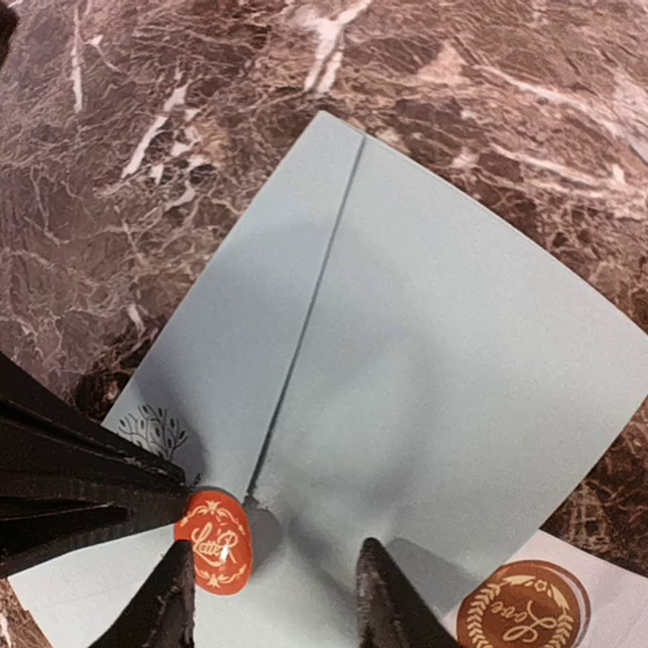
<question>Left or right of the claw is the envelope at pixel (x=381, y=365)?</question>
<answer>Right</answer>
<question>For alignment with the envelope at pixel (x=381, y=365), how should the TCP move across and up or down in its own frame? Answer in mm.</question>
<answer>Right by 25 mm, up by 33 mm</answer>
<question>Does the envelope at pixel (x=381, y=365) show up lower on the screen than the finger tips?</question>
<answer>No</answer>
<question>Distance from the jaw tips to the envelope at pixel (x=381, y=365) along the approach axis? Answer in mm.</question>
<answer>Approx. 30 mm</answer>
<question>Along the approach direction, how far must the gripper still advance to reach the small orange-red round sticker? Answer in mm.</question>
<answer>Approx. 15 mm</answer>
